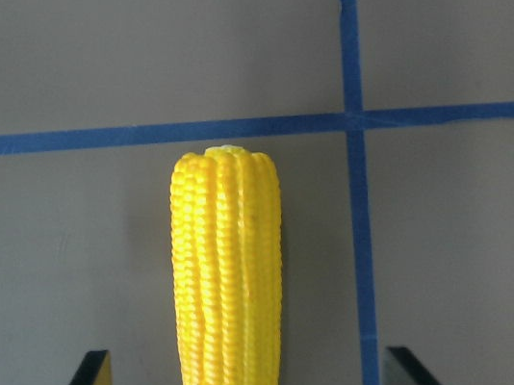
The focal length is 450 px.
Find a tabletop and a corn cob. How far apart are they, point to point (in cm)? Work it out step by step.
Tabletop: pixel (32, 283), depth ≈ 22.8 cm
Corn cob: pixel (225, 294), depth ≈ 19.5 cm
Gap across the image ≈ 9.8 cm
Depth gap = 22.8 - 19.5 = 3.3 cm
Straight-line distance = √(gap across the image² + depth gap²) = √(9.8² + 3.3²) = 10.3 cm
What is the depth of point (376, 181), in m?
0.24
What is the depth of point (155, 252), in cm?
23.2
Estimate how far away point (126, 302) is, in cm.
23.3
